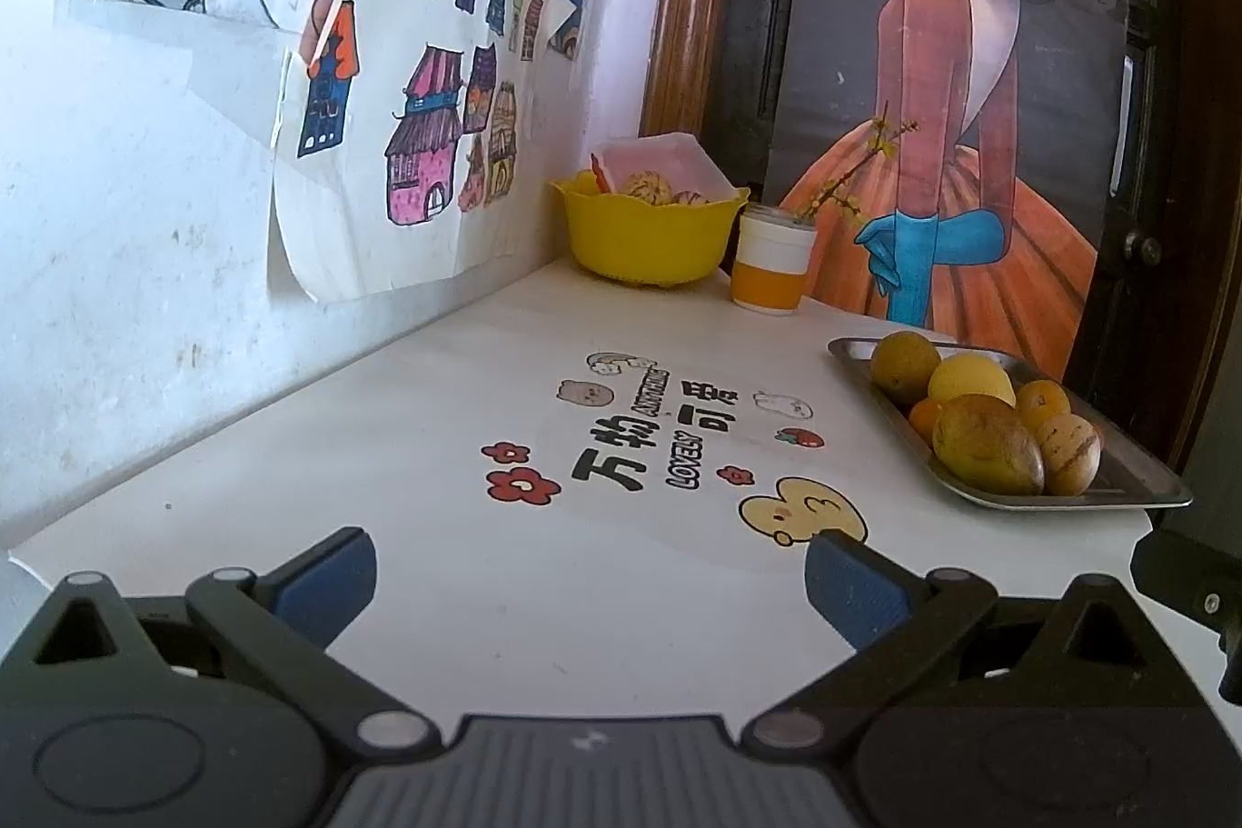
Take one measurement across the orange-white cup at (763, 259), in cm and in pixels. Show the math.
Physical size ≈ 7.7 cm
Edges: (736, 253), (807, 269)
Size in the image = √((807 - 736)² + (269 - 253)²) = 73 px
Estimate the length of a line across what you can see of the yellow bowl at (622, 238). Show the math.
Physical size ≈ 16.7 cm
Edges: (567, 221), (727, 241)
Size in the image = √((727 - 567)² + (241 - 221)²) = 161 px
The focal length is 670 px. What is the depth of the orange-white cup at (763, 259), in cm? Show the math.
Distance from the camera = focal length · physical size / size in the image = 670 · 7.7 / 73 = 70.7 cm
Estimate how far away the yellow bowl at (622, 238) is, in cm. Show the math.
Distance from the camera = focal length · physical size / size in the image = 670 · 16.7 / 161 = 69.5 cm
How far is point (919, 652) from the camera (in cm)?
7.0
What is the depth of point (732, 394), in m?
0.43
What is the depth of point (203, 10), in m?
0.20
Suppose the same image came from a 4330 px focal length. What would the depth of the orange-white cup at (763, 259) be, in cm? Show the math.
Distance from the camera = focal length · physical size / size in the image = 4330 · 7.7 / 73 = 456.7 cm
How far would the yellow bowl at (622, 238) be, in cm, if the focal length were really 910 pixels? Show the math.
Distance from the camera = focal length · physical size / size in the image = 910 · 16.7 / 161 = 94.4 cm
